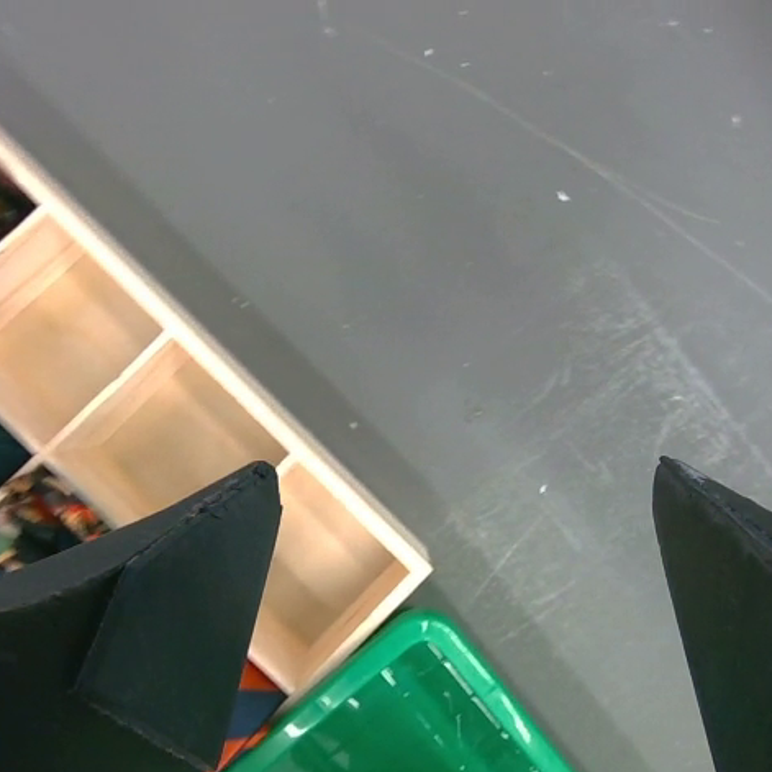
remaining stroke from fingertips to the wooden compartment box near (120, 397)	0.10 meters
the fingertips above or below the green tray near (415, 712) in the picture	Above
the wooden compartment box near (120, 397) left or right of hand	Left
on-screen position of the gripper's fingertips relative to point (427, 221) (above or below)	Below
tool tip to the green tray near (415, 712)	0.23 meters
